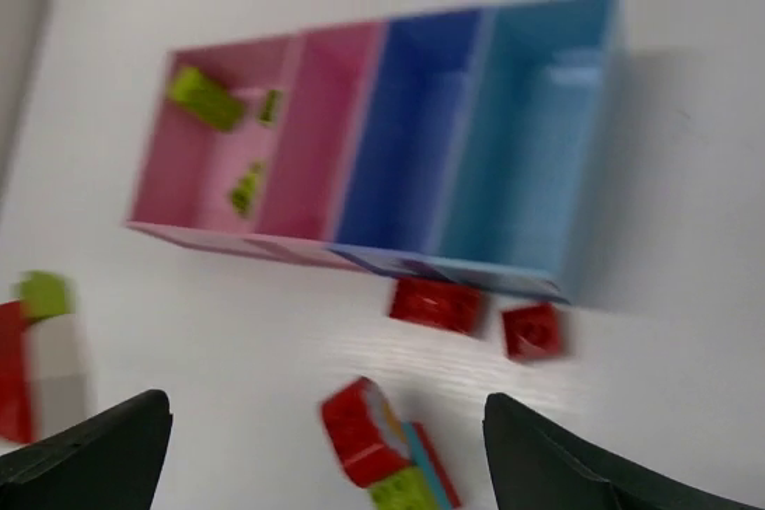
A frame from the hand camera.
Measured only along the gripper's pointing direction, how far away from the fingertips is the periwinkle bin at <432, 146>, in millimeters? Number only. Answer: 295
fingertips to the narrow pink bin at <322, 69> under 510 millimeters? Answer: yes
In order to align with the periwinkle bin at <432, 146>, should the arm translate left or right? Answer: right
